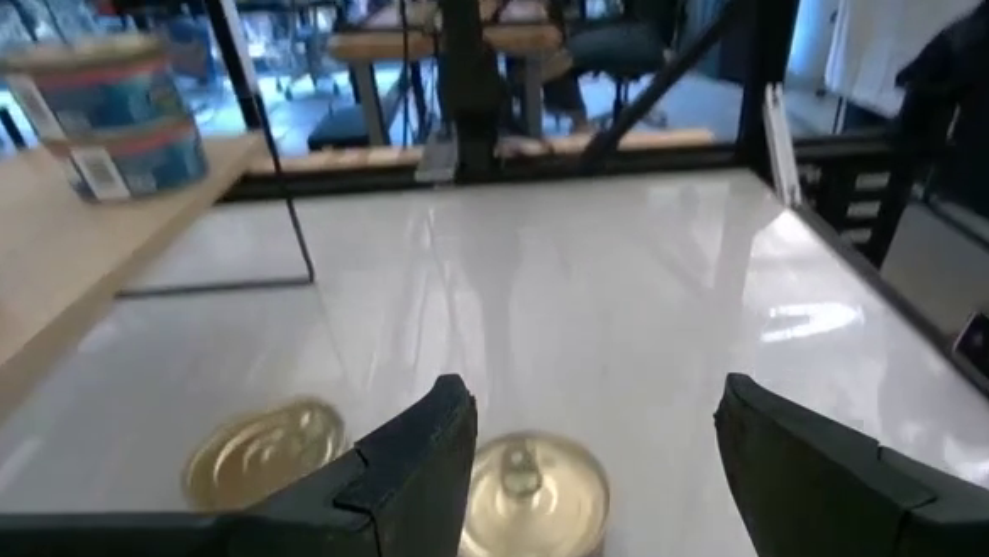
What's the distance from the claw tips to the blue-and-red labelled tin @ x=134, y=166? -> about 36.2 centimeters
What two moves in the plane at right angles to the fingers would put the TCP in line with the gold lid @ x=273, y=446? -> 16.6 centimeters left and 12.4 centimeters down
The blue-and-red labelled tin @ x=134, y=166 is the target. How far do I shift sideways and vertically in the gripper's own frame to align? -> 26.4 centimeters left and 2.5 centimeters up
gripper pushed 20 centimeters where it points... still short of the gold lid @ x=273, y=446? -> nope
